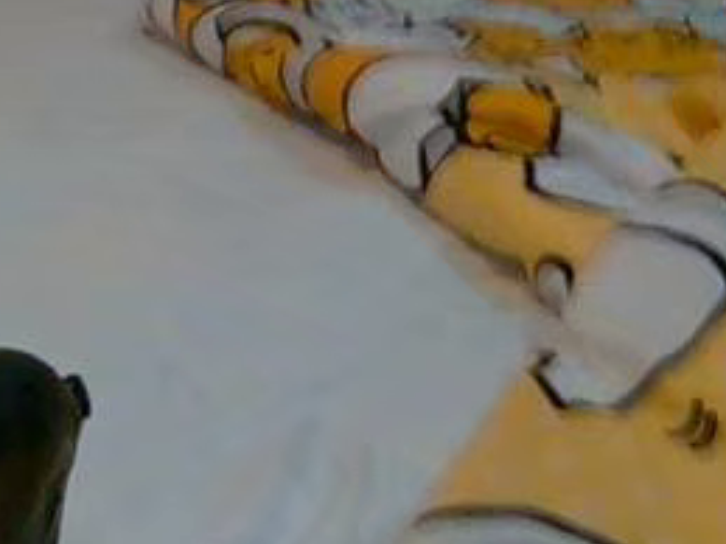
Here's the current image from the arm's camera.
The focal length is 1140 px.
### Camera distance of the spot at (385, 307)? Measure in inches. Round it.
21 inches

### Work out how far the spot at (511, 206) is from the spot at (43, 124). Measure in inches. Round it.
13 inches

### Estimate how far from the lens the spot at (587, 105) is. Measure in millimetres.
667 millimetres

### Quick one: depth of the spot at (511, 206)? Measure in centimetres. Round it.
58 centimetres

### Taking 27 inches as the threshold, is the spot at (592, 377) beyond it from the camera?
no

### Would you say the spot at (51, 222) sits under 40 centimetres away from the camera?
no

